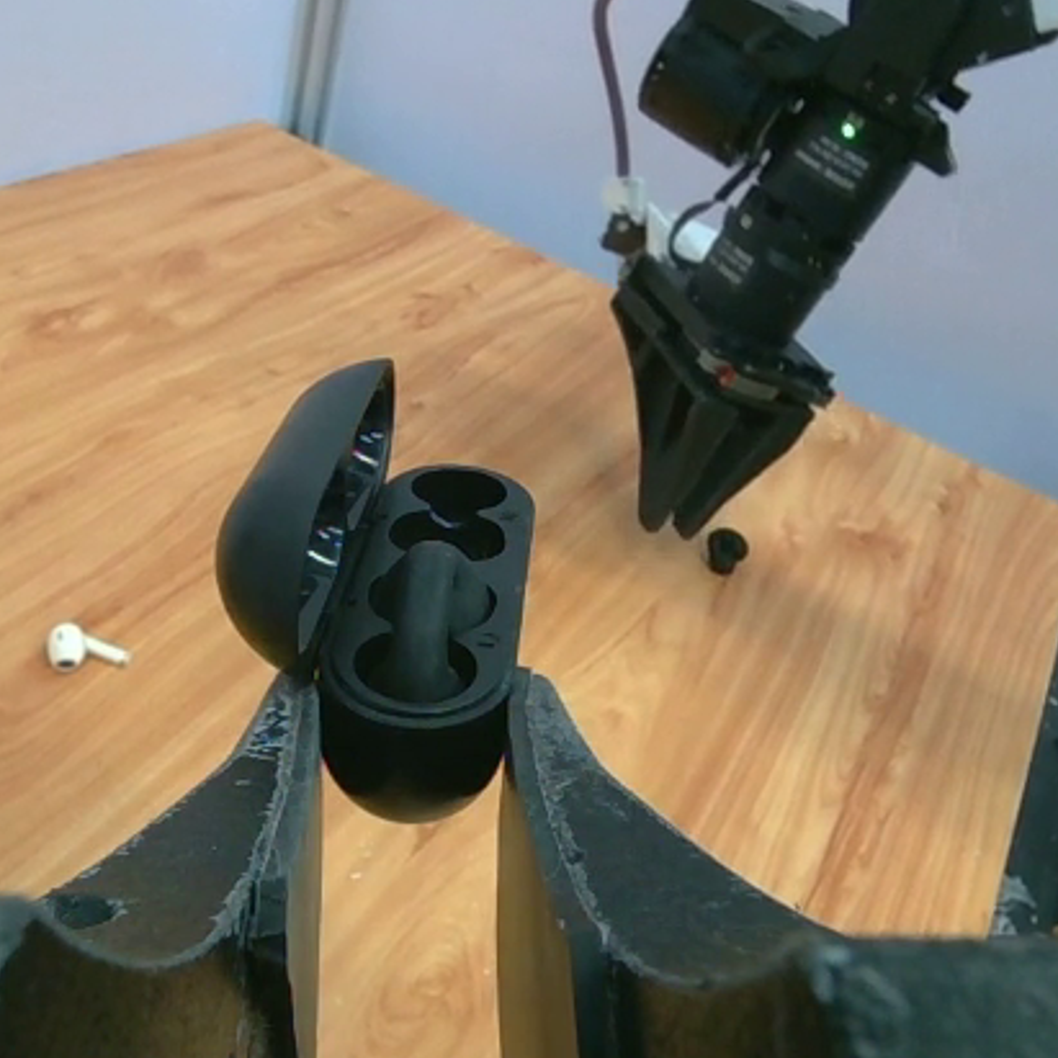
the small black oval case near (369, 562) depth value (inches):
5.5
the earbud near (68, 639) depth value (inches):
17.3
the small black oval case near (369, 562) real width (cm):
4.1
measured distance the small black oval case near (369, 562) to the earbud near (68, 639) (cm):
32.9
